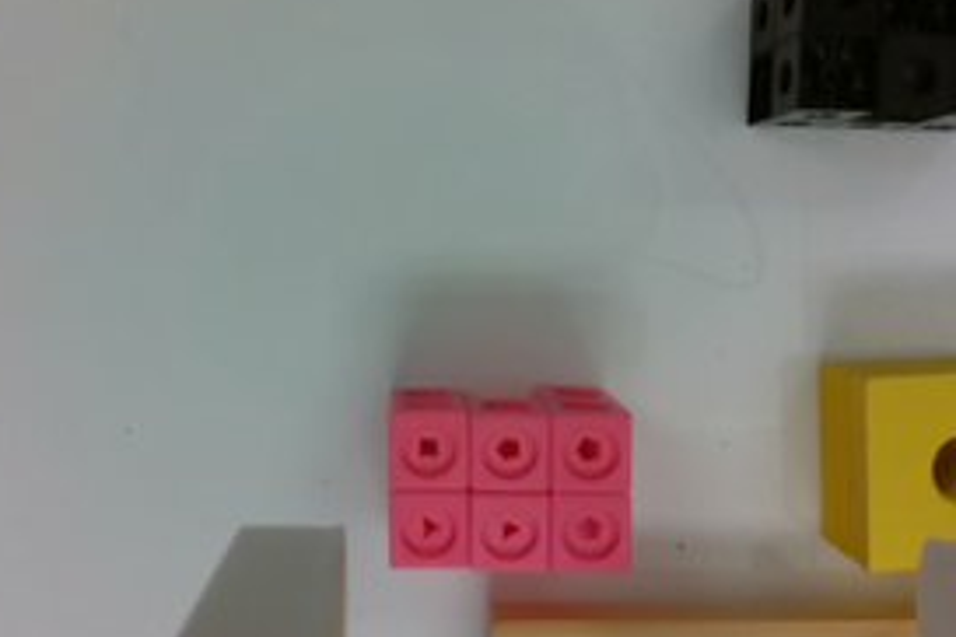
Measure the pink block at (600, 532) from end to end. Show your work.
Physical size: about 1.9 cm
Edges: (555, 532), (632, 532)
Size in pixels = 632 - 555 = 77 px
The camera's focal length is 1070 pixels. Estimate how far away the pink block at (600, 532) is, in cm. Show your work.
Distance = focal length * physical size / size in pixels = 1070 * 1.9 / 77 = 26.4 cm
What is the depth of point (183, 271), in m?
0.296
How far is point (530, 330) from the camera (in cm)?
29.8
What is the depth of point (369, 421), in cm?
29.8
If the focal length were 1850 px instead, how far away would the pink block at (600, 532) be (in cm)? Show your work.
Distance = focal length * physical size / size in pixels = 1850 * 1.9 / 77 = 45.6 cm
